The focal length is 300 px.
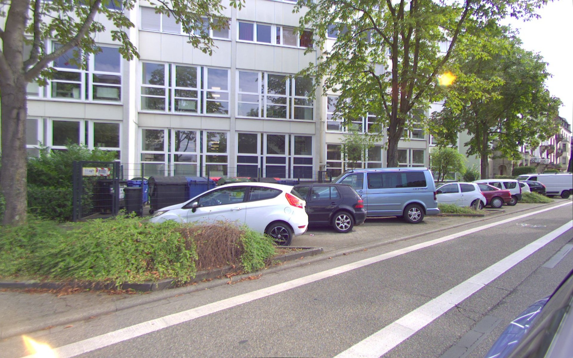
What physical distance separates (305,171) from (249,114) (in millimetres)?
6730

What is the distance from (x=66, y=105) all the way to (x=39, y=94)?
4.11 feet

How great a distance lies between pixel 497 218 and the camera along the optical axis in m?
11.8

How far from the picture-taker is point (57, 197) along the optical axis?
921 cm

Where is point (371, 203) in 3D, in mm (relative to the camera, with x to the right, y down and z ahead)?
(3200, 982, 10650)

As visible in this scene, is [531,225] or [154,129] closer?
[531,225]

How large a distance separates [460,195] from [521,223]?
4719 millimetres

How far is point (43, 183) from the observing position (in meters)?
9.69

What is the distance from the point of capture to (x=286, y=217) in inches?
259

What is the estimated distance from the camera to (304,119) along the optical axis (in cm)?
1895

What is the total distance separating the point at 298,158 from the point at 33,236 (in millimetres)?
15062

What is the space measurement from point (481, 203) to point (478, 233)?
786 cm

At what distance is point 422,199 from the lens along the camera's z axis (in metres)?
10.5

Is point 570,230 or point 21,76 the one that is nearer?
point 21,76

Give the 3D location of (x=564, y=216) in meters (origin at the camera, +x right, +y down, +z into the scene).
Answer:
(11.74, 1.64, 12.33)

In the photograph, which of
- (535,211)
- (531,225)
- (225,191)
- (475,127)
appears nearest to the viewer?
(225,191)

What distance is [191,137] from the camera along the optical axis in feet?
73.2

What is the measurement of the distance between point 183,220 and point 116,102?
12.3m

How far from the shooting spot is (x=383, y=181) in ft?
34.9

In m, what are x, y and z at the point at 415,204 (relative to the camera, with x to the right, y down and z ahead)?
(4.73, 1.01, 10.57)

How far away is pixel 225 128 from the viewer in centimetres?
1795

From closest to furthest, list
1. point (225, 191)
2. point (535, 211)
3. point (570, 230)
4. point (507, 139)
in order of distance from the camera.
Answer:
point (225, 191)
point (570, 230)
point (535, 211)
point (507, 139)

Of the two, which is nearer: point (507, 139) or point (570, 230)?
point (570, 230)
